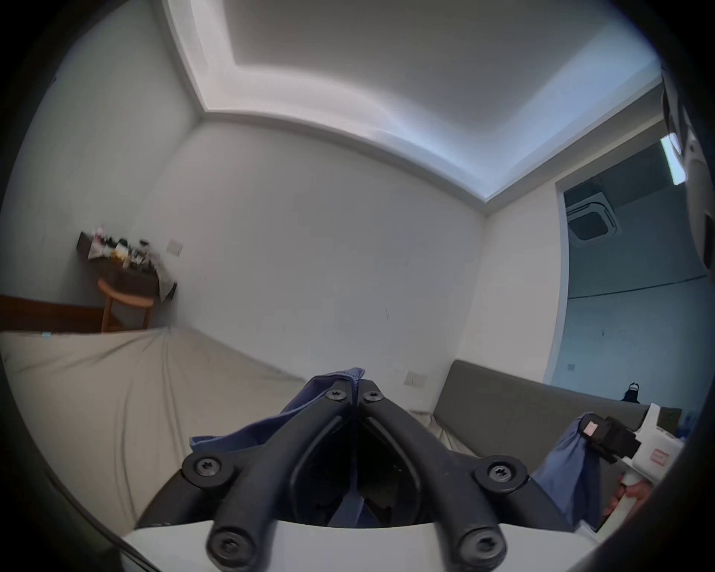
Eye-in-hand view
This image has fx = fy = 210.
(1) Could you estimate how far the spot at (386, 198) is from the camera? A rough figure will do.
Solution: 5ft
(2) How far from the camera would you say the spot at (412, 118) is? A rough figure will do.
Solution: 5ft
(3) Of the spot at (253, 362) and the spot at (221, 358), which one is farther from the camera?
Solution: the spot at (253, 362)
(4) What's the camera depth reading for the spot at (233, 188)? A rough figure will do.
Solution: 5ft
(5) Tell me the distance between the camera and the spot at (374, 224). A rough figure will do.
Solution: 5ft
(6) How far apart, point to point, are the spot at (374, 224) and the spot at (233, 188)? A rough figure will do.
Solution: 4ft
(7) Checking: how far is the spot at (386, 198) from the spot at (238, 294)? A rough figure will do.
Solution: 4ft
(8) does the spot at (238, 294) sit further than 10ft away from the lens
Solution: no
